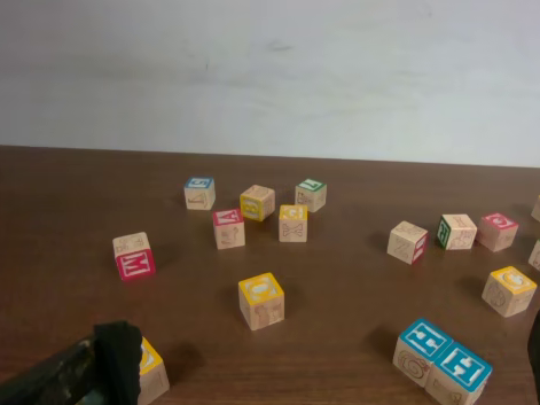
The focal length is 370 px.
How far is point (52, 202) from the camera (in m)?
0.471
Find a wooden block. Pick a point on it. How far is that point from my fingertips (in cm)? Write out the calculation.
Where the fingertips would meet: pixel (319, 339), depth ≈ 9.5 cm
Wooden block: pixel (510, 288), depth ≈ 33.1 cm
Ahead = object depth - fingertip depth = 33.1 - 9.5 = 23.6 cm
Right of the fingertips ≈ 16.8 cm
Down from the fingertips ≈ 3.9 cm
Distance = √(ahead² + right² + down²) = √(23.6² + 16.8² + 3.9²) = 29.2 cm
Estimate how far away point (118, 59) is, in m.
0.549
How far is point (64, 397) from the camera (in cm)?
6.8
